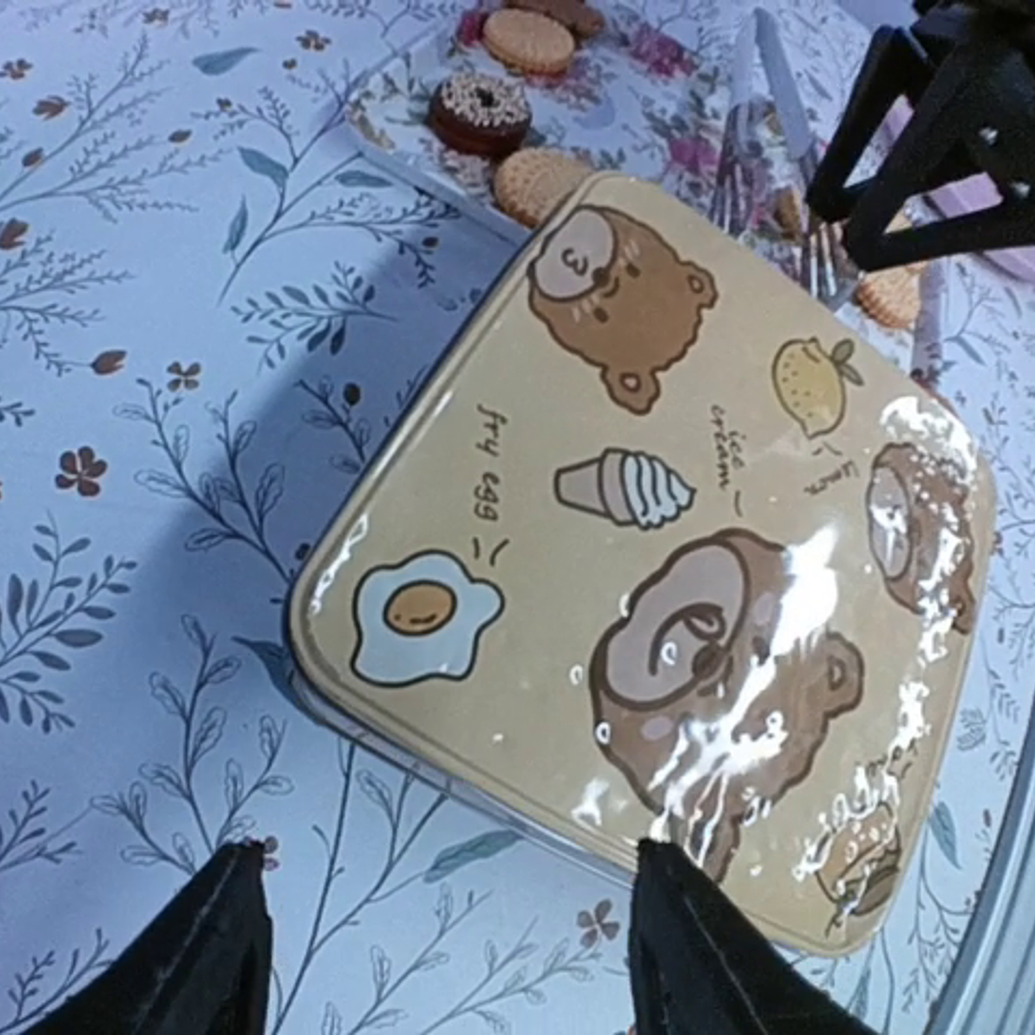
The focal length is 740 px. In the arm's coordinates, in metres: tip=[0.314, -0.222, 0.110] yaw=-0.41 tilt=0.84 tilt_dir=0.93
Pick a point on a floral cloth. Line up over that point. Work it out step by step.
Floral cloth: at (106, 313)
Spot straight below the gripper: (356, 828)
Gap right in the picture ≈ -0.092 m
Gap up in the picture ≈ 0.157 m
Picture right, in the arm's axes = (cos(yaw), sin(yaw)) = (cos(-0.41), sin(-0.41)) = (0.917, -0.399)
Picture up, in the arm's axes = (-sin(yaw), cos(yaw)) = (0.399, 0.917)
Move = gap right × picture right + gap up × picture up = -0.092 × (0.917, -0.399) + 0.157 × (0.399, 0.917) = (-0.022, 0.181) m
New position = tip + move = (0.314, -0.222) + (-0.022, 0.181) = (0.292, -0.041) m
Distance to move = √((-0.022)² + 0.181²) = 0.182 m
Lined up before the move (within 0.02 m)? 0.182 ≥ 0.02, so no
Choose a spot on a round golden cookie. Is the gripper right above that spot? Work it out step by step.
Round golden cookie: at (533, 44)
Spot straight below the gripper: (356, 828)
Gap right in the picture ≈ 0.067 m
Gap up in the picture ≈ 0.343 m
Picture right, in the arm's axes = (cos(yaw), sin(yaw)) = (cos(-0.41), sin(-0.41)) = (0.917, -0.399)
Picture up, in the arm's axes = (-sin(yaw), cos(yaw)) = (0.399, 0.917)
Move = gap right × picture right + gap up × picture up = 0.067 × (0.917, -0.399) + 0.343 × (0.399, 0.917) = (0.198, 0.288) m
New position = tip + move = (0.314, -0.222) + (0.198, 0.288) = (0.512, 0.066) m
Distance to move = √(0.198² + 0.288²) = 0.349 m
Lined up (within 0.02 m)? 0.349 ≥ 0.02, so no
